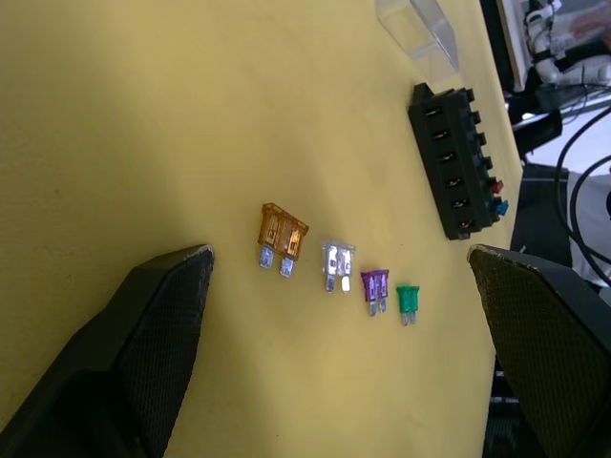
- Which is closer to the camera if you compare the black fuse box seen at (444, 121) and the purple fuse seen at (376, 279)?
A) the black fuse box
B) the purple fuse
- B)
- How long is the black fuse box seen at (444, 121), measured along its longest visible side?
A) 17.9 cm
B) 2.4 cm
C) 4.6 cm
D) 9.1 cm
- D)
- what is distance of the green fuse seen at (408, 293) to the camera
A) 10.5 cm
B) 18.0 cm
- B)
